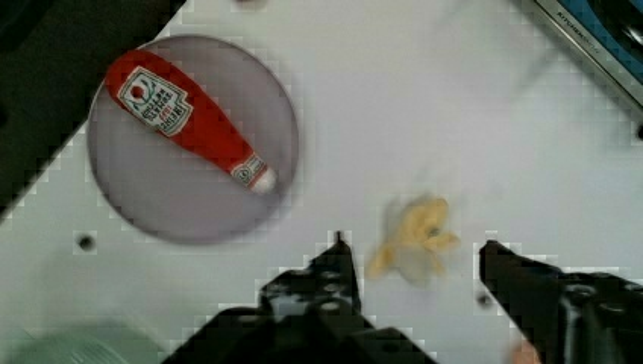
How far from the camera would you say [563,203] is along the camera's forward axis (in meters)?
0.584

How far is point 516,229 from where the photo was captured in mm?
581

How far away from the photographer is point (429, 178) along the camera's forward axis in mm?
577

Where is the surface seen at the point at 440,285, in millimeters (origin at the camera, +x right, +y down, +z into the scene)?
(137, 134, 575)

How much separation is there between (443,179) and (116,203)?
394mm

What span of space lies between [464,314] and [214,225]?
0.323 meters

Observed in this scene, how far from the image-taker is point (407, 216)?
0.575 metres

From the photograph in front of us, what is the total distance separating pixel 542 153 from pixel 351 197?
0.803 ft

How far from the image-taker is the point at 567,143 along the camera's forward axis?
23.07 inches

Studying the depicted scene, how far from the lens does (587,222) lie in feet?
1.917

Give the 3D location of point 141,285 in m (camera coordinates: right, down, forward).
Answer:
(-0.223, 0.130, 0.560)

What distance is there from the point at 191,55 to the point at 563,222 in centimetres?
49.6

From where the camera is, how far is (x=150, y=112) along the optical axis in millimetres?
509

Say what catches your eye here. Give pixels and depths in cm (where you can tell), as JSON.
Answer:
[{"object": "table", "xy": [425, 114]}, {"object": "banana", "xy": [417, 240], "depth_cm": 57.5}]

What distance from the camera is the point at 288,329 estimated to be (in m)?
0.108

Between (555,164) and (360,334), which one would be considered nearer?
(360,334)

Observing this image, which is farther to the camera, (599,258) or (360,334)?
(599,258)
